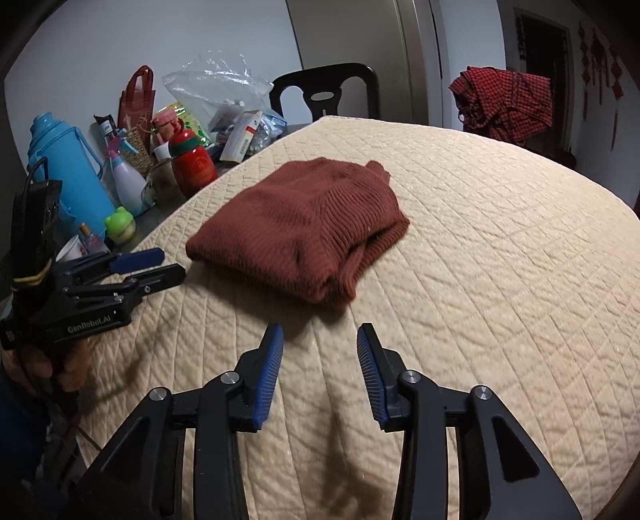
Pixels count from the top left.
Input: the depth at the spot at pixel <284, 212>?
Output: 8.6 inches
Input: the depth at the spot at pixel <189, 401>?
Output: 2.7 inches
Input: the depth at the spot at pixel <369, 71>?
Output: 23.1 inches
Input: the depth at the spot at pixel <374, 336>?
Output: 4.1 inches
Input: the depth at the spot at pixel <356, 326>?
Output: 6.7 inches
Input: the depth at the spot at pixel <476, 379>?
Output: 4.8 inches
